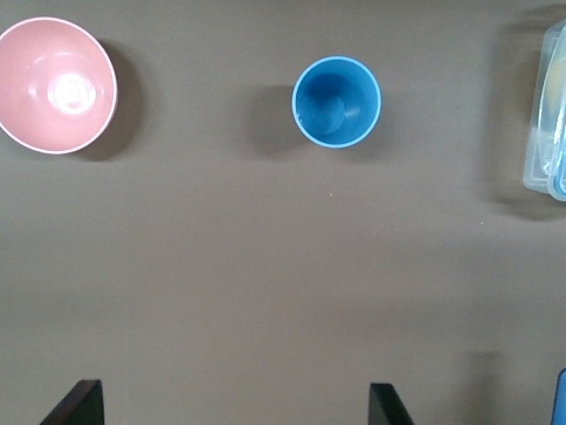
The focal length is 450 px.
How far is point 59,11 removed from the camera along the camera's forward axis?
498 mm

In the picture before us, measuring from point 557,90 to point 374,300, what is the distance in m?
0.304

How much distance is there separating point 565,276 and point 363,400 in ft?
0.980

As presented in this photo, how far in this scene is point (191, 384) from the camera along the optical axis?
56.3 cm

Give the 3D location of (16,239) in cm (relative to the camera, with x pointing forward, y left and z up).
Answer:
(52.8, 31.8, -3.2)

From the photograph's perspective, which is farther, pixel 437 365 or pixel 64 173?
pixel 437 365

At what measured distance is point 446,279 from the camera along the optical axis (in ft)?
1.844

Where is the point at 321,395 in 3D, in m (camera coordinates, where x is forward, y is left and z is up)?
(0.575, -0.049, -0.235)

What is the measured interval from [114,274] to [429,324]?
0.396m

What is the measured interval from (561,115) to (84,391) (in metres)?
0.506

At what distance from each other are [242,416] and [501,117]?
0.486 m

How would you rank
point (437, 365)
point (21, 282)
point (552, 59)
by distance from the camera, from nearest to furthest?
point (552, 59) → point (21, 282) → point (437, 365)

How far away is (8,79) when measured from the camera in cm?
47.0

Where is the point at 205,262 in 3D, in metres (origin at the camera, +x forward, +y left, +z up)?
(0.543, 0.094, -0.061)

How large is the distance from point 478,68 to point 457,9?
0.070 metres

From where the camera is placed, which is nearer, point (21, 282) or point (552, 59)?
point (552, 59)

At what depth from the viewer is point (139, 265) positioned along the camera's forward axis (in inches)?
21.23

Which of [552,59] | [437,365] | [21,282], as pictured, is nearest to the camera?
[552,59]

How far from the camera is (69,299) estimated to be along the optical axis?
1.774ft

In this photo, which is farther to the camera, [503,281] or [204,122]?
[503,281]

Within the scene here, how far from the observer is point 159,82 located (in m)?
0.513

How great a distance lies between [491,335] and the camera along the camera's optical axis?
57.5 cm

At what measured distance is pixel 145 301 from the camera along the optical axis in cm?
54.6
